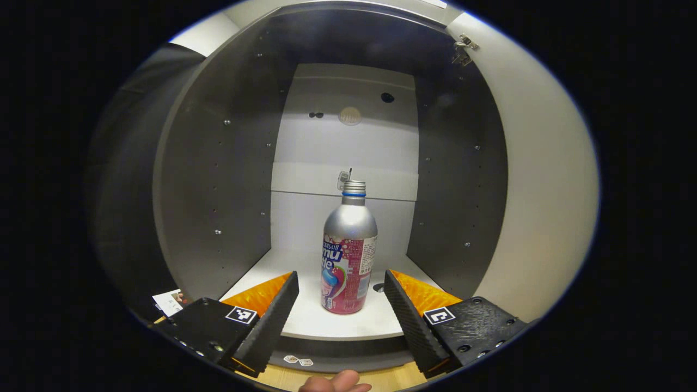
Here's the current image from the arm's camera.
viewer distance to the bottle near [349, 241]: 6.5 in
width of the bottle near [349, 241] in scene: 2.2 in
